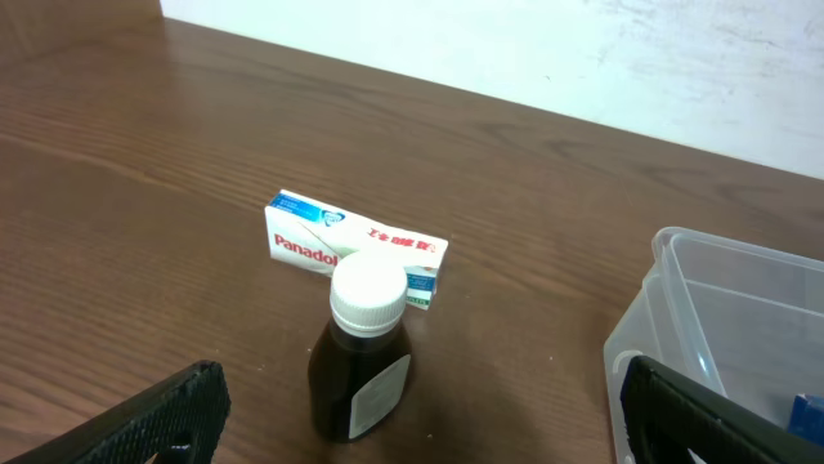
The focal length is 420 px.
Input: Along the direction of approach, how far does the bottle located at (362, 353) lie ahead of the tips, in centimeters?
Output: Roughly 6.1 cm.
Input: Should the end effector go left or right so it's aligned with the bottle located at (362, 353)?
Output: Left.
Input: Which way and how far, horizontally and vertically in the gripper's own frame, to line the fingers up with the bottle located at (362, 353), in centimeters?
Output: 2.1 cm to the left, 4.7 cm down.
